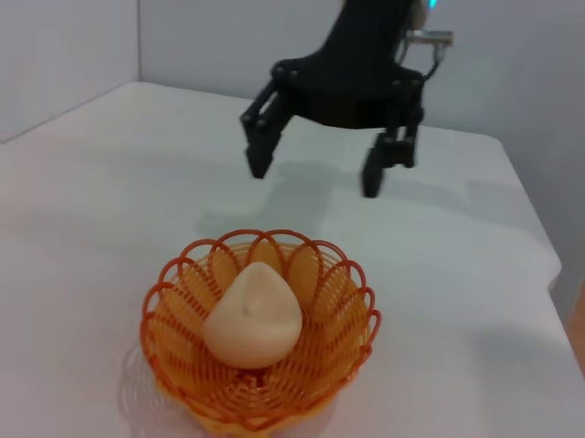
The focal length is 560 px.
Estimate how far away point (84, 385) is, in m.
0.326
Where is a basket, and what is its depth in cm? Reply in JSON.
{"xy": [323, 284], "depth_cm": 39.4}
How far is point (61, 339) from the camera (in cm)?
35.8
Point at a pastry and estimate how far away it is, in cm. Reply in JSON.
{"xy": [254, 317], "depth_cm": 31.3}
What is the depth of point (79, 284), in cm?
41.1
